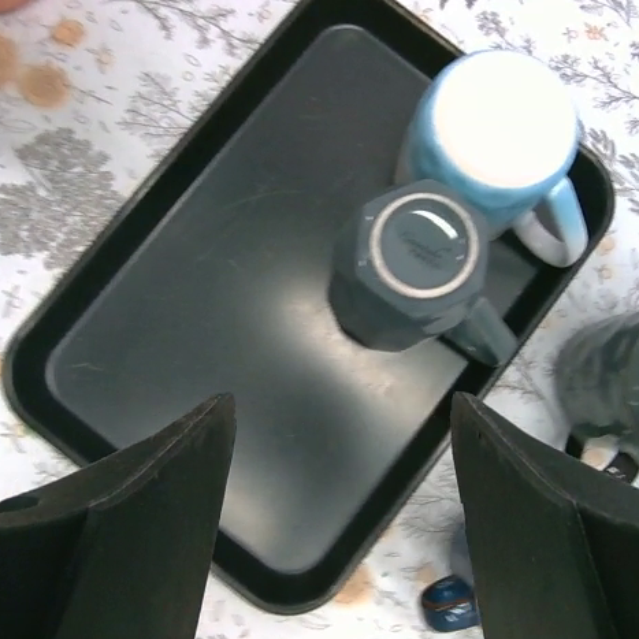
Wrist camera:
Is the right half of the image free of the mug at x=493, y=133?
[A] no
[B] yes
[A] no

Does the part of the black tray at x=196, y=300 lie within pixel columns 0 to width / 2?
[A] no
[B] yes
[B] yes

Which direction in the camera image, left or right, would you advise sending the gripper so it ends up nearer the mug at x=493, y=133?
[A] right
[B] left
[A] right

